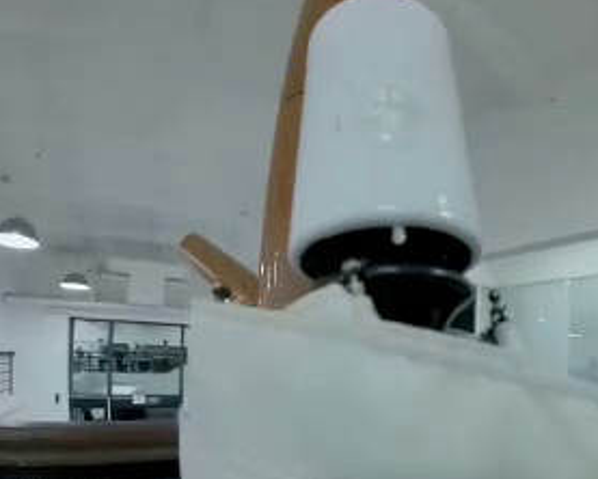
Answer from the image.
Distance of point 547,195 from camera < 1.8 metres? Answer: No
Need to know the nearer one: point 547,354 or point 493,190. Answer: Point 493,190 is nearer.
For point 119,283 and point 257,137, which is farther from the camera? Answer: Point 119,283 is the farther one.
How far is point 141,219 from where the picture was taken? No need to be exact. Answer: Somewhere near 5.2 metres.
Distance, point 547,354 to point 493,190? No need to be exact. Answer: Estimated: 2.7 metres.
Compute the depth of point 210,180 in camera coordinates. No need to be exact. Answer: It's about 4.5 metres away.
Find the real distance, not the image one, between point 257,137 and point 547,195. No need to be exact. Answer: They're about 3.0 metres apart.
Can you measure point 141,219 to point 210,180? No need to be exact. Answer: approx 1.5 metres
